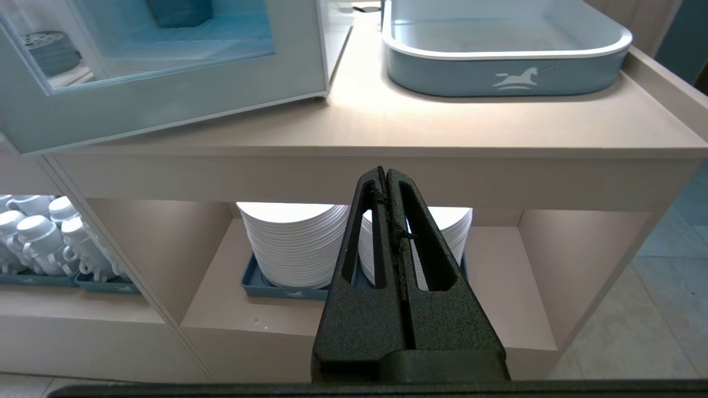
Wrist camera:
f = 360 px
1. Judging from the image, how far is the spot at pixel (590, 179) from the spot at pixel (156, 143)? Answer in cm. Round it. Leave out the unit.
53
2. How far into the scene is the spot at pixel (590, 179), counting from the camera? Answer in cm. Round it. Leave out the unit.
43
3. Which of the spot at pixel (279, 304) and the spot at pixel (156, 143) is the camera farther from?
spot at pixel (279, 304)
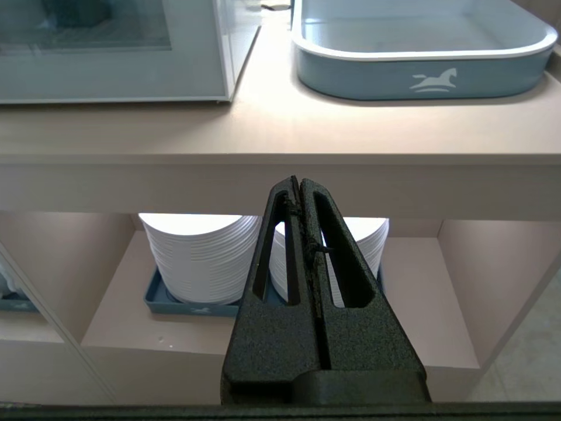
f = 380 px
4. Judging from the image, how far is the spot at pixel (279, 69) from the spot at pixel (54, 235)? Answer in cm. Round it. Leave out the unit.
52
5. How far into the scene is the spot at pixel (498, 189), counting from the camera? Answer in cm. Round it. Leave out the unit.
44
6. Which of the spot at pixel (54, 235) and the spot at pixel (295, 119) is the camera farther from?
spot at pixel (54, 235)
